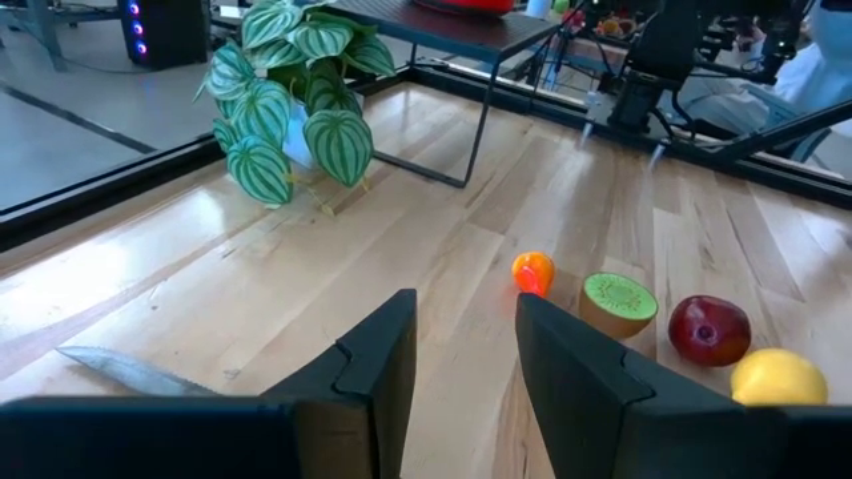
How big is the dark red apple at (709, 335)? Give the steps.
Actual size ≈ 4.7 cm
Endpoints: (709, 296), (709, 366)
Size in the image = 366 - 296 = 70 px
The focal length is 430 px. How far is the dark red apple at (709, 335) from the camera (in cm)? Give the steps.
Depth = focal length × actual size / size in the image = 430 × 4.7 / 70 = 28.9 cm
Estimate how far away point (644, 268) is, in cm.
39.0
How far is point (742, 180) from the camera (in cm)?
63.7
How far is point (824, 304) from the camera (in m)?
0.391
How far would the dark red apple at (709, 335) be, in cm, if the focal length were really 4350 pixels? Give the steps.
Depth = focal length × actual size / size in the image = 4350 × 4.7 / 70 = 292.1 cm
